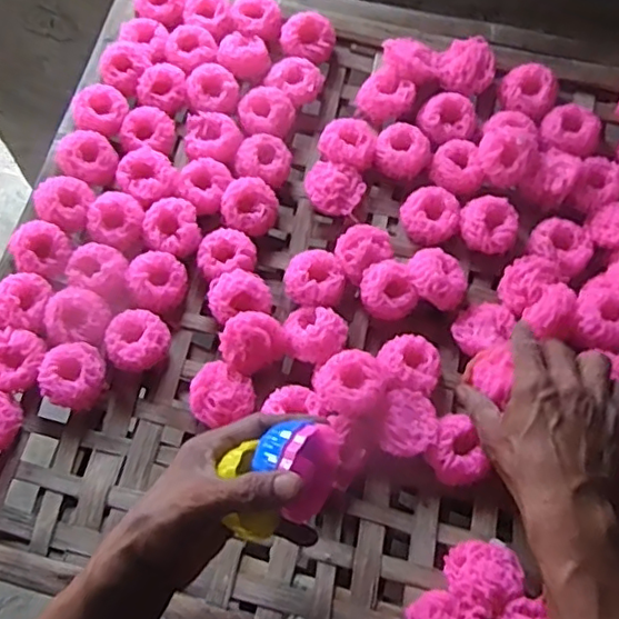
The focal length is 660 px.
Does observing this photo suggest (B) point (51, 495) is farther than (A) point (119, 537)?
Yes

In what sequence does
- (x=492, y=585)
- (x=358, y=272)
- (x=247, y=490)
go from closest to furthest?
(x=247, y=490) → (x=492, y=585) → (x=358, y=272)

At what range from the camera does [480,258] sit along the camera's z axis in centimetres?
60.6

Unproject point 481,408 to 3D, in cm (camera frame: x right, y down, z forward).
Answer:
(12.9, 7.4, 50.0)

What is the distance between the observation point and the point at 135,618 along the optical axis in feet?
1.282

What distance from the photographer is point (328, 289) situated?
1.860ft

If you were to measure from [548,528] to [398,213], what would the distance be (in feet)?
1.043

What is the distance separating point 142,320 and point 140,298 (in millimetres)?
32

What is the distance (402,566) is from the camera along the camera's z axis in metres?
0.494

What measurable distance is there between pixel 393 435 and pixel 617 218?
28.0 centimetres

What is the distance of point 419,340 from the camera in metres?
0.552

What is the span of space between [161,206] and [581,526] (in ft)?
1.363

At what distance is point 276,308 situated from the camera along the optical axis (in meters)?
0.585

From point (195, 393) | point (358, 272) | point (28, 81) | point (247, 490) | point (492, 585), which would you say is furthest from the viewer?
point (28, 81)

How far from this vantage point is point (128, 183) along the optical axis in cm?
60.1

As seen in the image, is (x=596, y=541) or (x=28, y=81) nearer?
(x=596, y=541)

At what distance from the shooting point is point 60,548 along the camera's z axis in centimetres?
49.0

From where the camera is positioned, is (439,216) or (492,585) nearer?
(492,585)

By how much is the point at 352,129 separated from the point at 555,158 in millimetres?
187

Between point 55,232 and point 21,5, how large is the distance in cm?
63.4

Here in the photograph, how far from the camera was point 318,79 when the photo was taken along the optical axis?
2.145ft

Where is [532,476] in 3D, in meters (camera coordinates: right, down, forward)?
(0.144, 0.108, 0.434)

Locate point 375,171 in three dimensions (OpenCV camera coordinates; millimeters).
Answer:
(61, -130, 629)
